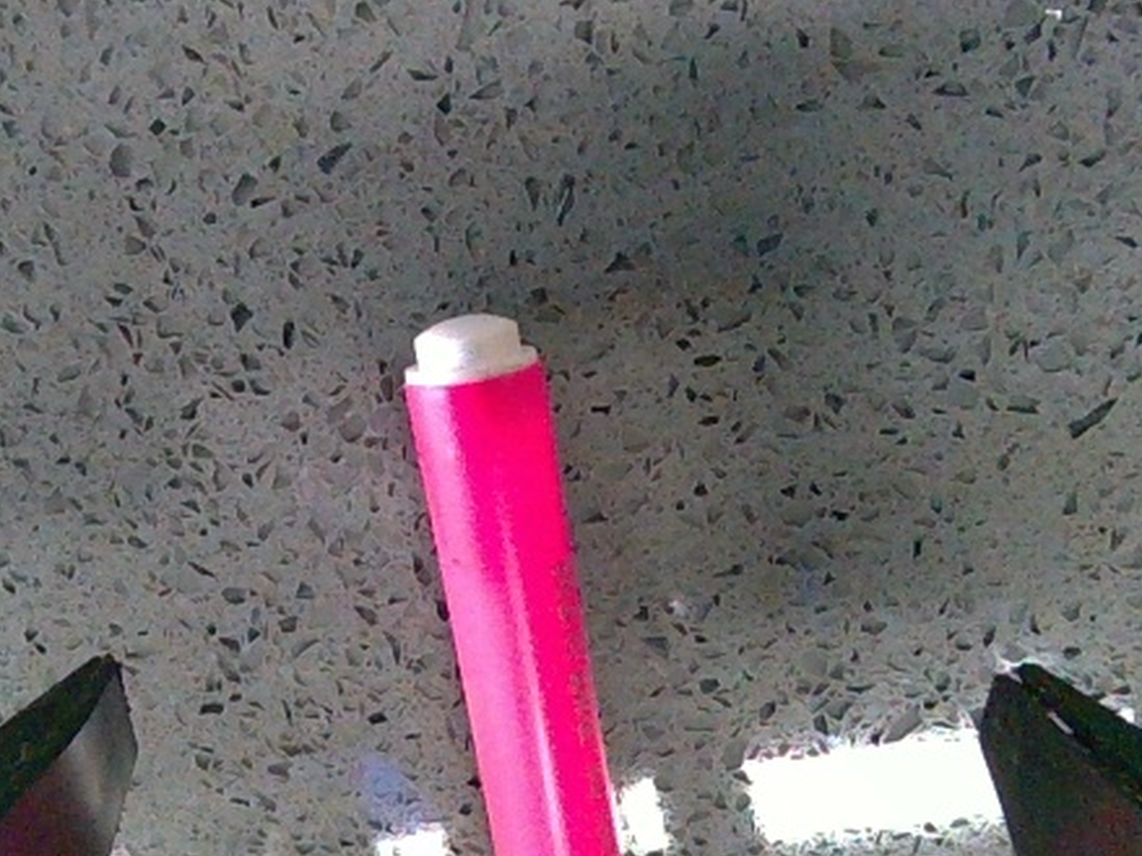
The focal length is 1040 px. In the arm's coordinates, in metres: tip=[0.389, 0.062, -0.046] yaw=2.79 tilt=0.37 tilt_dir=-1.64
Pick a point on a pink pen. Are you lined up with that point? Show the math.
Pink pen: at (482, 414)
Going straight down, the gripper lands at: (542, 634)
Gap right in the picture ≈ -0.007 m
Gap up in the picture ≈ 0.025 m
Picture right, in the arm's axes = (cos(yaw), sin(yaw)) = (cos(2.79), sin(2.79)) = (-0.939, 0.344)
Picture up, in the arm's axes = (-sin(yaw), cos(yaw)) = (-0.344, -0.939)
Move = gap right * picture right + gap up * picture up = -0.007 * (-0.939, 0.344) + 0.025 * (-0.344, -0.939) = (-0.002, -0.026) m
Target = tip + move = (0.389, 0.062) + (-0.002, -0.026) = (0.387, 0.036) m
Length of the move = sqrt((-0.002)^2 + (-0.026)^2) = 0.026 m
Lined up (within 0.02 m)? 0.026 >= 0.02, so no
